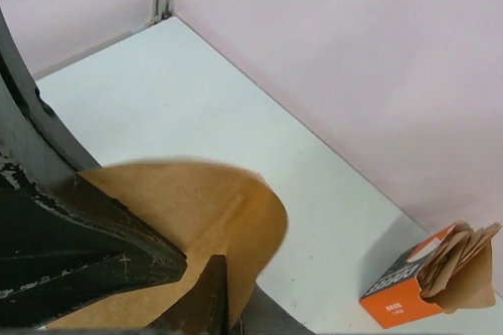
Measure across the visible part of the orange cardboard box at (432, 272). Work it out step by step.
Real size ≈ 17.0 cm
Opposite edges: (371, 285), (491, 260)
Size in pixels = √((491 - 371)² + (285 - 260)²) = 123 px
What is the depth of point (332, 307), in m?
0.571
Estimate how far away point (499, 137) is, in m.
0.512
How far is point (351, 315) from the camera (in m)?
0.572
